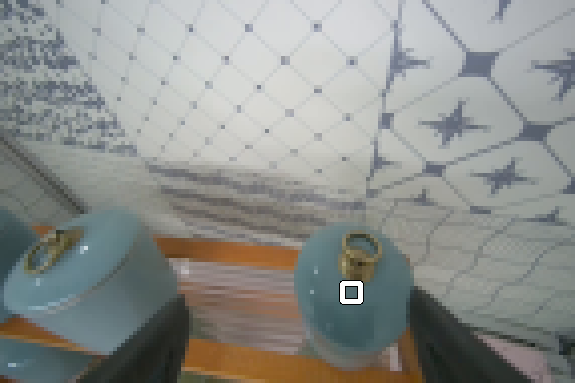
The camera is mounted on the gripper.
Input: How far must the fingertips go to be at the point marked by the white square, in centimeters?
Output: 4.6 cm
